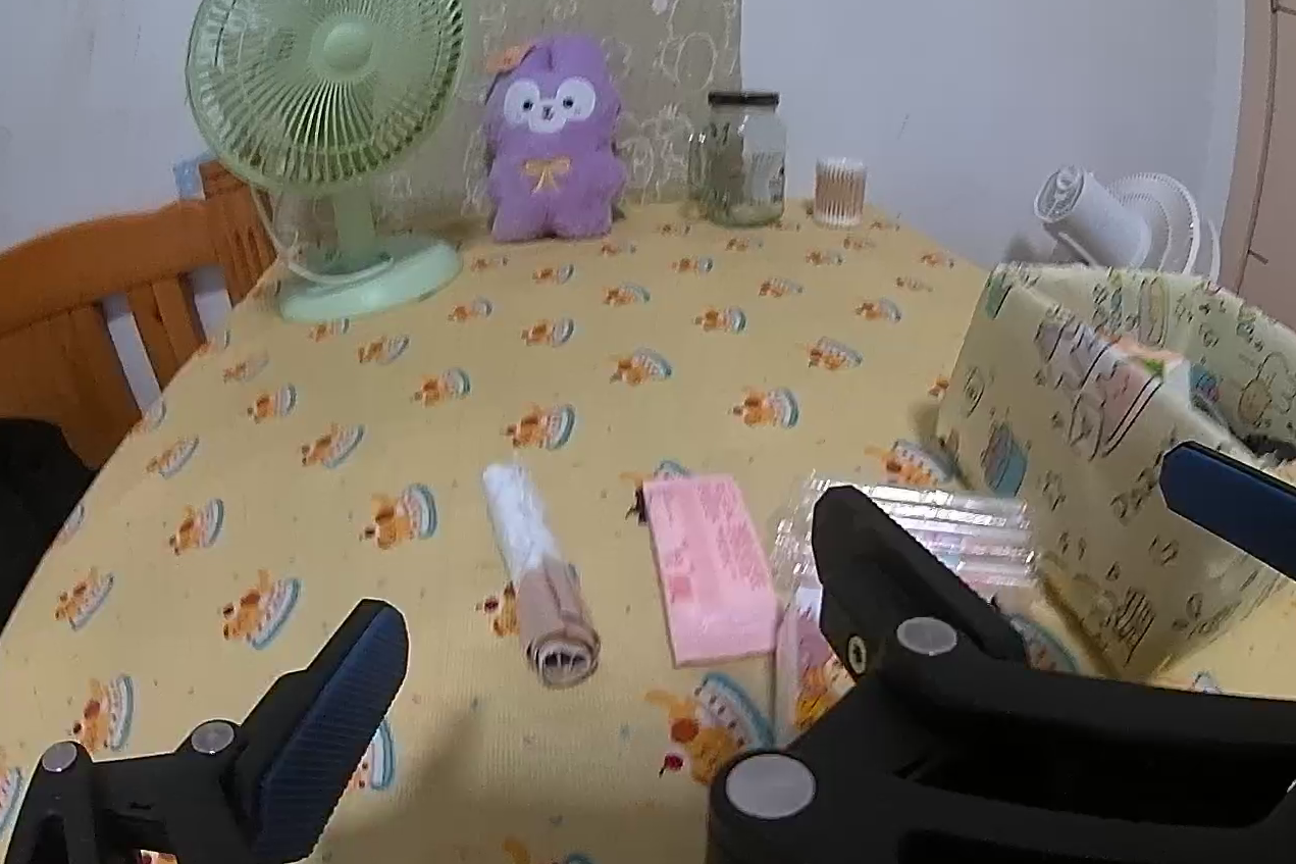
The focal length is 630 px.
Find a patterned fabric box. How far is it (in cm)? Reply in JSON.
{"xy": [1148, 451], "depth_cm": 15.3}
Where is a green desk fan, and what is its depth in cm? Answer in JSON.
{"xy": [333, 103], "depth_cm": 34.3}
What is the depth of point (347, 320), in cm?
45.4
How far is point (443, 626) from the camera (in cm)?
21.3
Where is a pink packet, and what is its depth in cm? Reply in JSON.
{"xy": [709, 567], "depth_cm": 22.3}
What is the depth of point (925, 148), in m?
0.724
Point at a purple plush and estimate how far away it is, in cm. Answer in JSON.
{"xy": [552, 153], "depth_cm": 55.4}
